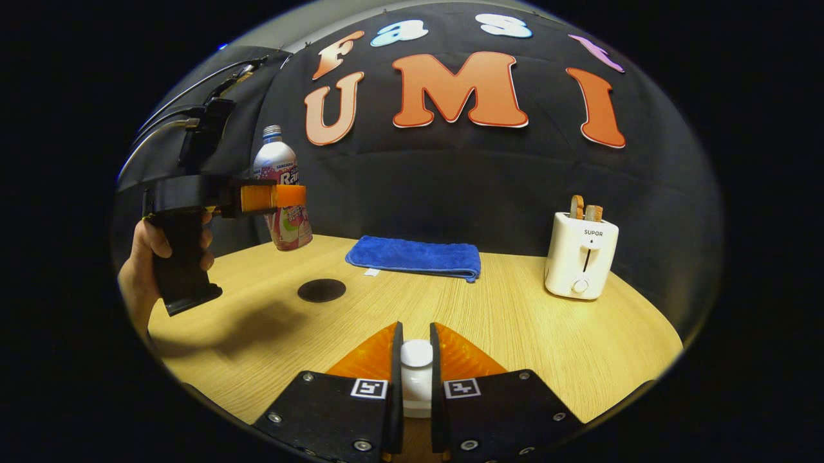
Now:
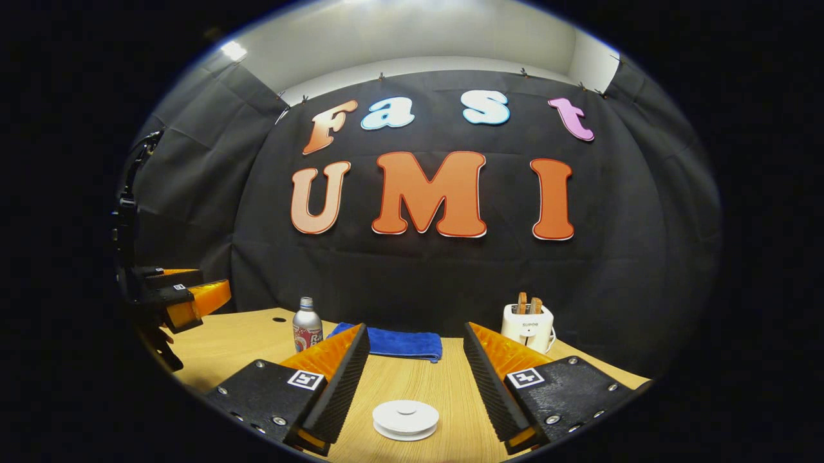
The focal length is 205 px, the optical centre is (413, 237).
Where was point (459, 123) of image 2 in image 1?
[479, 34]
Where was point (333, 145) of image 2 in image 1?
[343, 64]
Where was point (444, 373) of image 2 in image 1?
[483, 295]
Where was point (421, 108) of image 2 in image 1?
[434, 25]
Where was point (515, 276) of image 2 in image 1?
[565, 180]
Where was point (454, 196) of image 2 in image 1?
[485, 87]
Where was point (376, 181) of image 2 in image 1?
[393, 81]
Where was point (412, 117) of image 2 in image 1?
[426, 31]
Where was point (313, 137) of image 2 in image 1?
[322, 64]
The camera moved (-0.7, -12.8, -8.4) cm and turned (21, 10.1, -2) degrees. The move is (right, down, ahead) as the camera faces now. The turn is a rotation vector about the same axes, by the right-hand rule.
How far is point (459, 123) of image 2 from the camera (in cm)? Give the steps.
In image 1: (479, 34)
Lens distortion: too large to triangulate
Depth ≈ 67.4 cm
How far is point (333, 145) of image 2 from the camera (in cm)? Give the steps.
In image 1: (343, 64)
Lens distortion: too large to triangulate
Depth ≈ 76.7 cm
